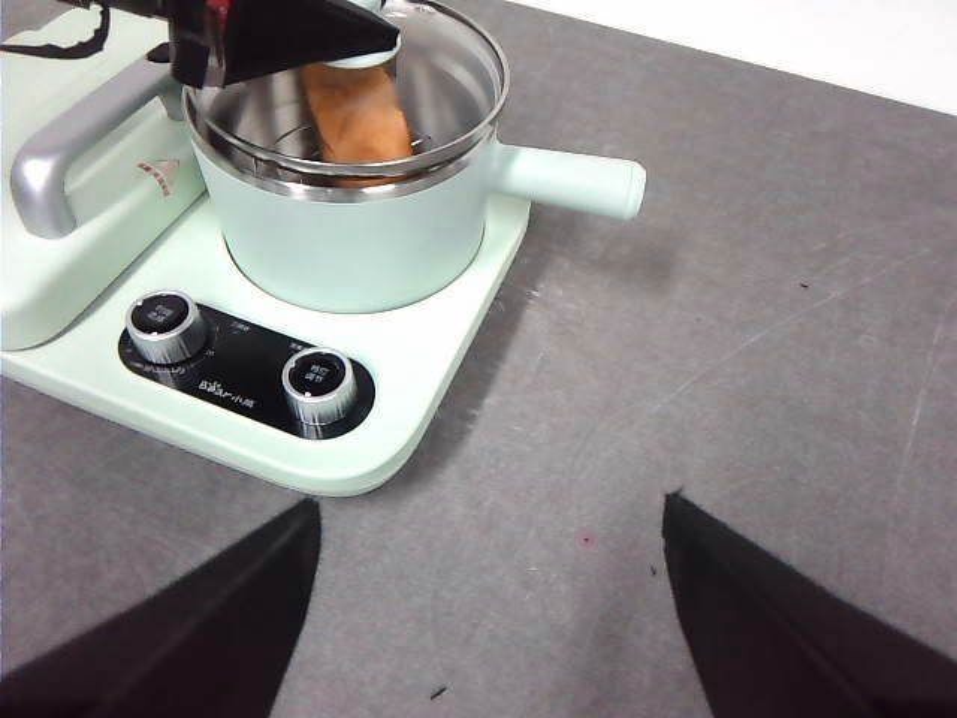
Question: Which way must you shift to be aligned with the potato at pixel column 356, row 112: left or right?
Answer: Hmm, left.

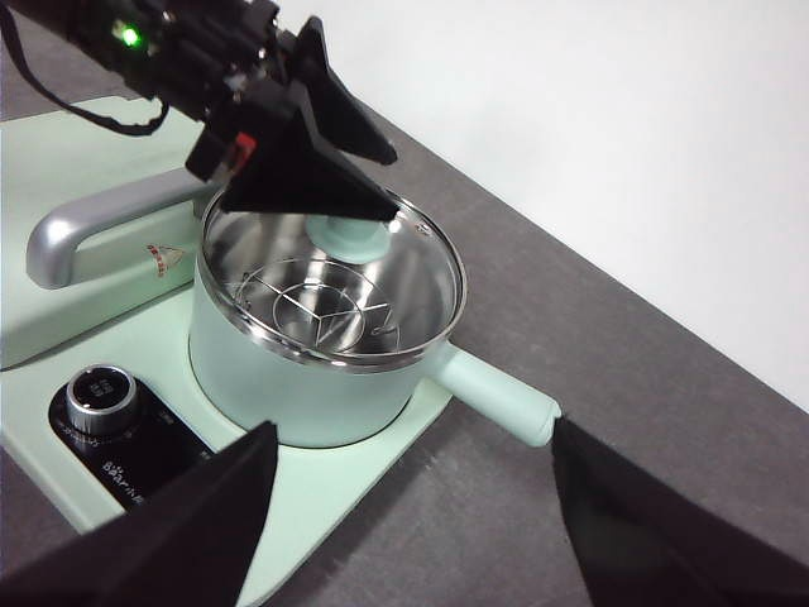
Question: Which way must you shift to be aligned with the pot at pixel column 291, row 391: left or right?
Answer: Hmm, left.

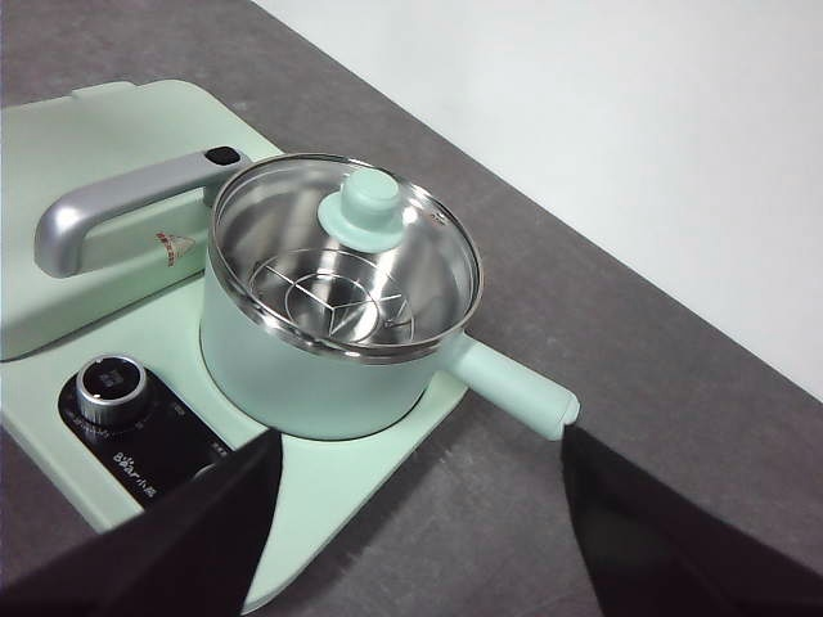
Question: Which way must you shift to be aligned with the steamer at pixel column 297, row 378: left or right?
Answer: Hmm, left.

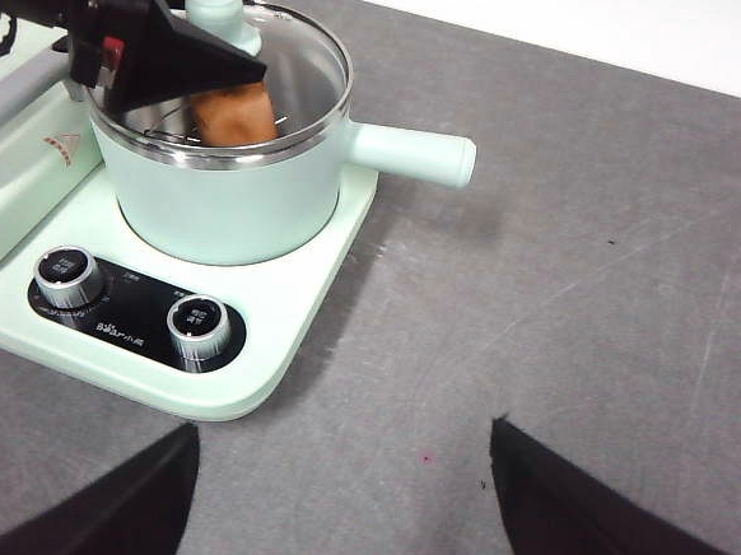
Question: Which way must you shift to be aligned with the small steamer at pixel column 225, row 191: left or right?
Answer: Hmm, left.

